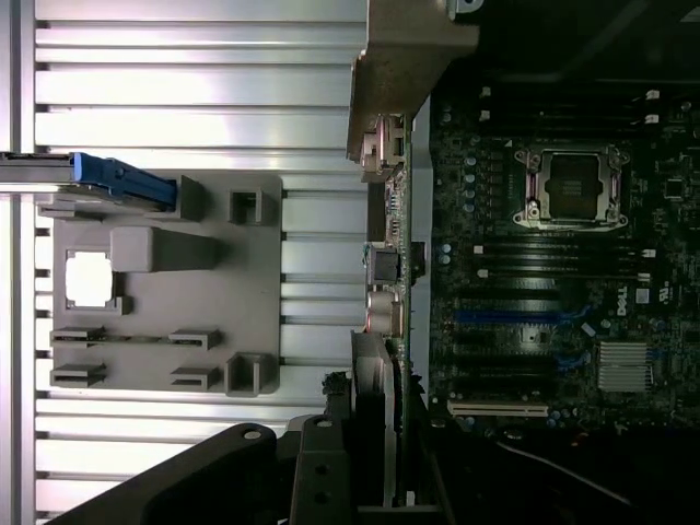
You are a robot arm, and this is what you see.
camera depth of the gpu located at (374, 383): 4.9 inches
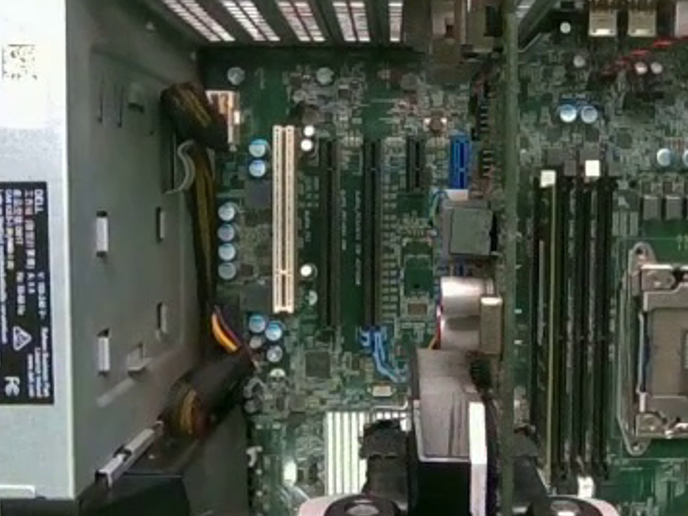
camera depth of the spot at pixel (273, 66): 14.1 inches
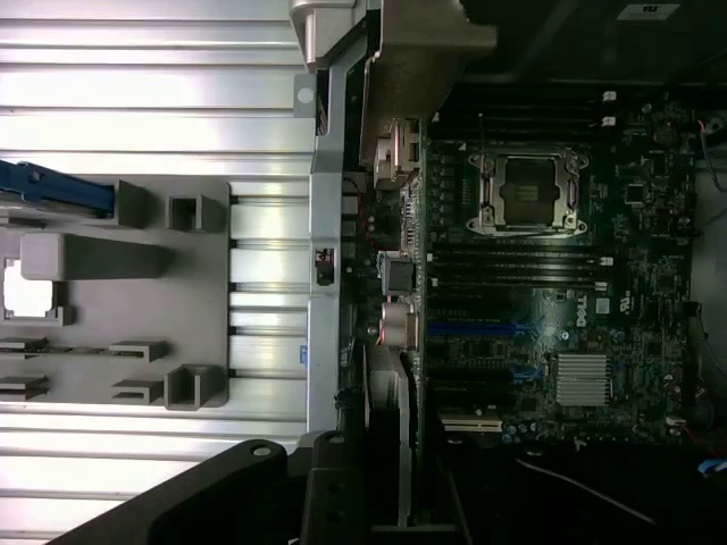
camera depth of the grey parts holder located at (172, 319): 16.0 inches
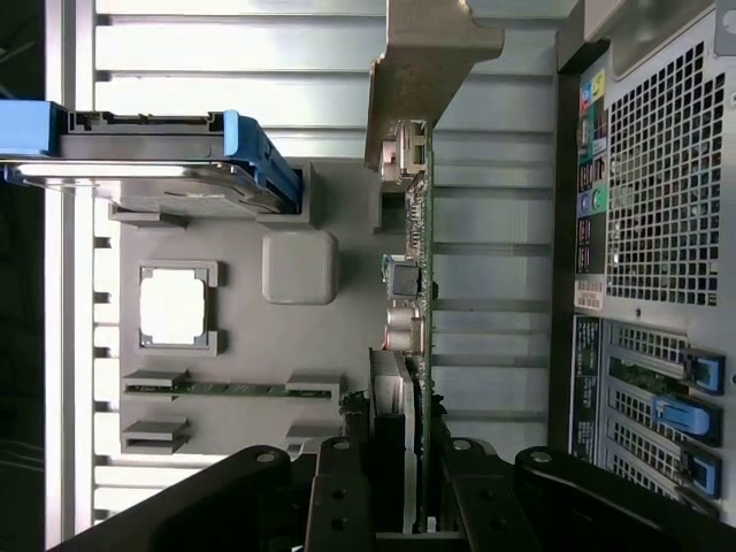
camera depth of the narrow green memory stick located at (230, 388): 12.0 inches
